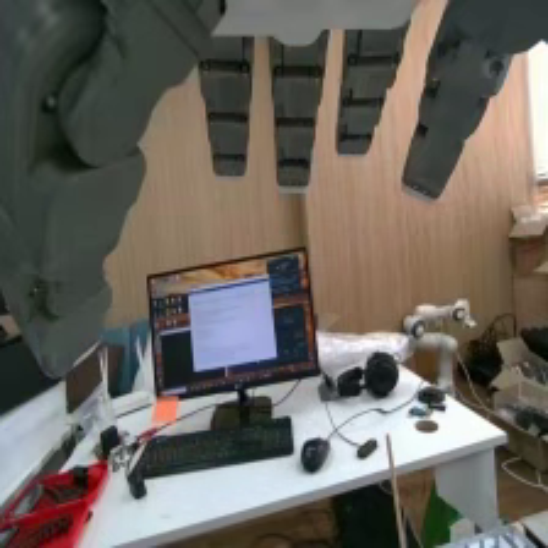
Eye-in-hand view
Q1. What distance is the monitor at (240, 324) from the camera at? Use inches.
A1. Around 42.4 in

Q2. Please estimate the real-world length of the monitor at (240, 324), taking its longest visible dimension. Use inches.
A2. Around 20.3 in

